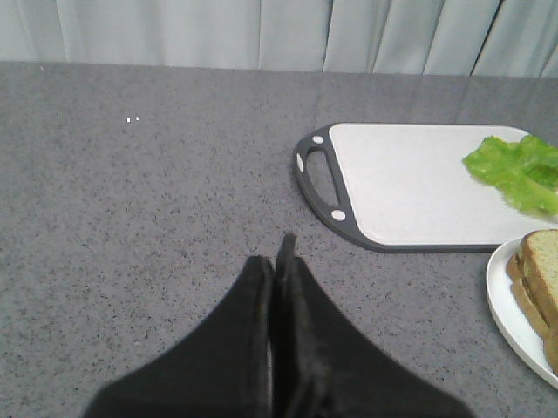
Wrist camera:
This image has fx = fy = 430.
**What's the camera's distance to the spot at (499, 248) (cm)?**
Estimated at 41.9 centimeters.

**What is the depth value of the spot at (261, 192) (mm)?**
It's 494 millimeters away.

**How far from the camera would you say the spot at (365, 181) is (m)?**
Maybe 0.514 meters.

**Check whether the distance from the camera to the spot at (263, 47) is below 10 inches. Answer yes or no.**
No.

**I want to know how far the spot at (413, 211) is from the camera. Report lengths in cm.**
Close to 47.8 centimeters.

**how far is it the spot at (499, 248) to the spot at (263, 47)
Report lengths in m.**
Somewhere around 0.490 meters.

